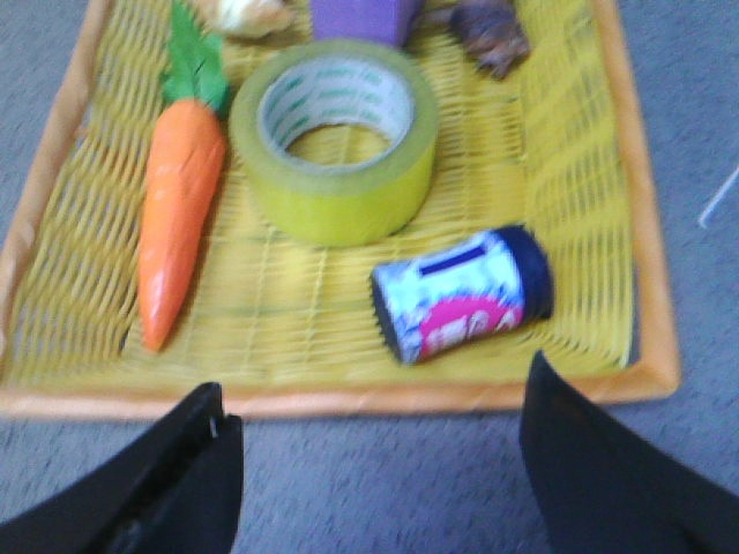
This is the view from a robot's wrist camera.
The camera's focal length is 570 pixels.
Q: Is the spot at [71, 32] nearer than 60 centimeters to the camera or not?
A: Yes.
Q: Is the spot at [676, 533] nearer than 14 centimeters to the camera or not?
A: Yes.
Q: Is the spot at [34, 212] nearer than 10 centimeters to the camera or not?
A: No.
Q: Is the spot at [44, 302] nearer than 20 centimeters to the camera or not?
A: No.
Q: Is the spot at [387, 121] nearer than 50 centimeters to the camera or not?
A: Yes.
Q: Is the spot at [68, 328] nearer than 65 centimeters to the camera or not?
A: Yes.
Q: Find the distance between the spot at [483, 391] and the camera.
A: 22.4 centimeters.
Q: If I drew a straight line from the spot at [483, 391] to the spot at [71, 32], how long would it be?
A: 40.4 centimeters.
